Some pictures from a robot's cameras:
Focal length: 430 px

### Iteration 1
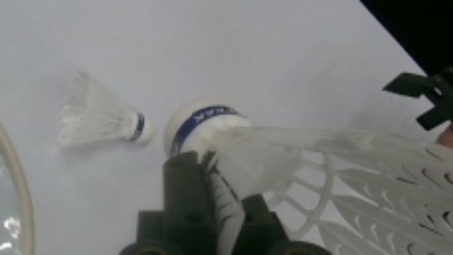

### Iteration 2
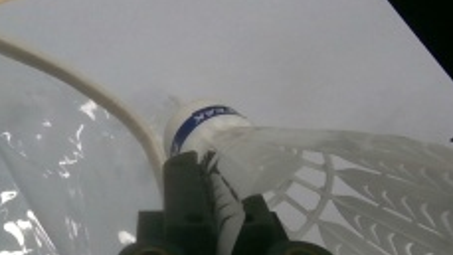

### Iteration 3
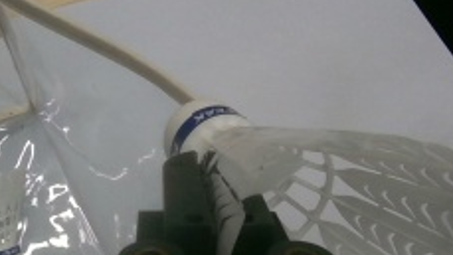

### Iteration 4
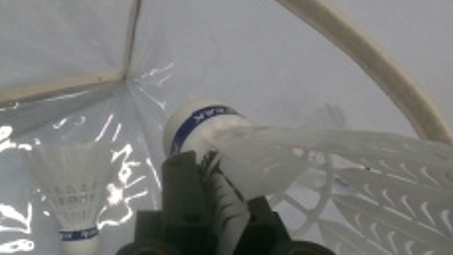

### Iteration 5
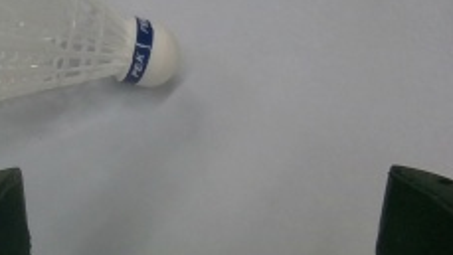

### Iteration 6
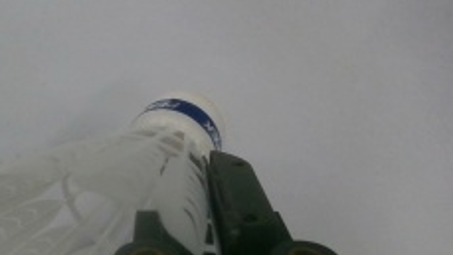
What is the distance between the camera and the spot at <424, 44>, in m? 0.245
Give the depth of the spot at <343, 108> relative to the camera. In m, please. 0.200
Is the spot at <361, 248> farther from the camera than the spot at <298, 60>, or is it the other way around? spot at <298, 60>
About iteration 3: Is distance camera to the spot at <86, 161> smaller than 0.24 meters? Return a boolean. False
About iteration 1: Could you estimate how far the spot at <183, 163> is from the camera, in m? 0.118
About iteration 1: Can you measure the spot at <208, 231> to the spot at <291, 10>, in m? 0.494
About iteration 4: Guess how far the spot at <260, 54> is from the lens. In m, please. 0.410
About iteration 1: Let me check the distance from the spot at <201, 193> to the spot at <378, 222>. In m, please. 0.077
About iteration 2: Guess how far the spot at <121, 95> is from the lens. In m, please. 0.412
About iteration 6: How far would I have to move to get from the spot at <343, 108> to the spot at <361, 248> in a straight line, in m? 0.063
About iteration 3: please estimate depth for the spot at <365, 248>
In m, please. 0.144
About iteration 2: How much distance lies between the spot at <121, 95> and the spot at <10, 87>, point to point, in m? 0.102
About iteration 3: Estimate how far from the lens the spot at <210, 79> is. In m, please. 0.460
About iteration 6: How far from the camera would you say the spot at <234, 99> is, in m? 0.180
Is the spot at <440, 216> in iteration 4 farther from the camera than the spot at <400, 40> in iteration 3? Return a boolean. False
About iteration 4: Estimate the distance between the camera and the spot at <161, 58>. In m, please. 0.365
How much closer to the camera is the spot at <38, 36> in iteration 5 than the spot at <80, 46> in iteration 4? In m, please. 0.202
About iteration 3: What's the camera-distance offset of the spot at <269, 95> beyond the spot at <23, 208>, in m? 0.156
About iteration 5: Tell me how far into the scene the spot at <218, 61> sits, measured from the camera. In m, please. 0.198
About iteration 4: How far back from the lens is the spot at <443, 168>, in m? 0.112
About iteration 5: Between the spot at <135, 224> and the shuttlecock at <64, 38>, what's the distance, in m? 0.072
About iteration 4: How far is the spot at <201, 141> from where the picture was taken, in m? 0.139
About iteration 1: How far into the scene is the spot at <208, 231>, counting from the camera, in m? 0.081
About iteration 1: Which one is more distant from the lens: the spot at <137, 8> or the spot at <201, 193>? spot at <137, 8>
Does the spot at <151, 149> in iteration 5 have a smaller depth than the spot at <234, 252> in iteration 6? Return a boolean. False
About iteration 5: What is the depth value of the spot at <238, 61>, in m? 0.201
